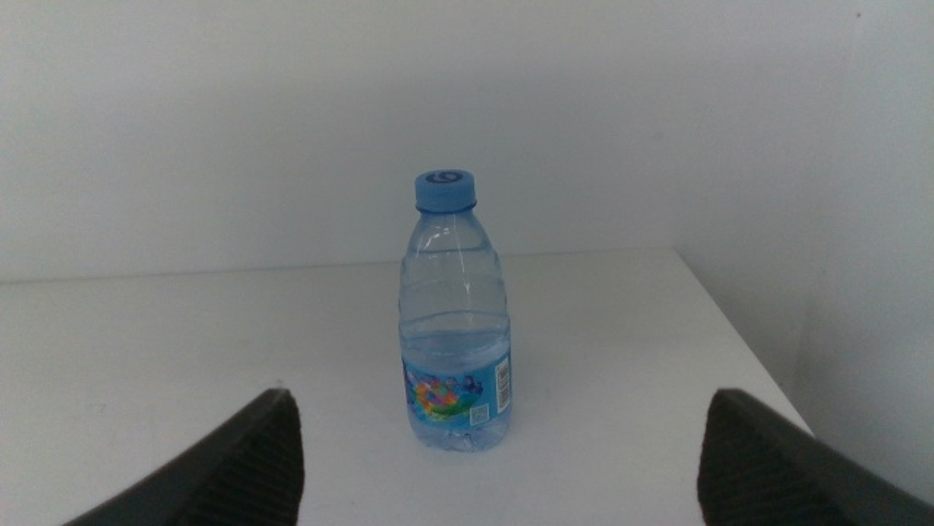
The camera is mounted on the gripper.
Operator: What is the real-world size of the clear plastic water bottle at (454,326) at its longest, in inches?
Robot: 6.5 in
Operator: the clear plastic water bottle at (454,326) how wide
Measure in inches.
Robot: 2.4 in
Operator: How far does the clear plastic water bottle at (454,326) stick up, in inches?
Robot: 6.6 in
